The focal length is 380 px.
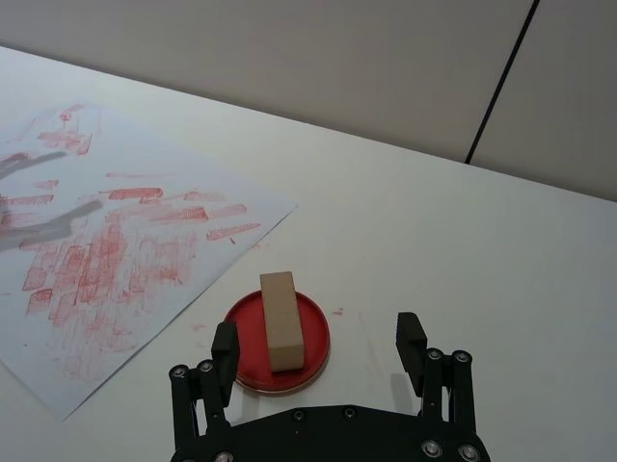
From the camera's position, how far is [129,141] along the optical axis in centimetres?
36.2

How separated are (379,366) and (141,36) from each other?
0.433 metres

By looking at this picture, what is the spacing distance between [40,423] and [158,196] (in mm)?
176

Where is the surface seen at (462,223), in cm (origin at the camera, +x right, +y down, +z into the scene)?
(13.1, -0.7, 32.8)

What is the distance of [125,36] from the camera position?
1.418 feet

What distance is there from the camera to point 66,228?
0.275 metres

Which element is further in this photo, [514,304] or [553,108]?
[553,108]

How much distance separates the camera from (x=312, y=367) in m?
0.211

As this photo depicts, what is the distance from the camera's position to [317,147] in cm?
38.6

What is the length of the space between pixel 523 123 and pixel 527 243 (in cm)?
12.7

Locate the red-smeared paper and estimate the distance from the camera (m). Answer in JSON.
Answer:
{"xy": [97, 242], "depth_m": 0.269}

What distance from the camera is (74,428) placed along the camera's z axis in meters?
0.185

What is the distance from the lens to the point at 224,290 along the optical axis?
0.252 metres

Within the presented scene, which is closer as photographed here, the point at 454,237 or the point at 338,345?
the point at 338,345

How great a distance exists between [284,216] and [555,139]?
276 millimetres

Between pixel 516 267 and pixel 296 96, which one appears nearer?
pixel 516 267

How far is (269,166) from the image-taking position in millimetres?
358

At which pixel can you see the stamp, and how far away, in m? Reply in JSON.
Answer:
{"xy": [281, 320], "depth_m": 0.201}

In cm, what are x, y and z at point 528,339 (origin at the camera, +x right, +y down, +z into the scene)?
(14.3, 7.1, 24.7)
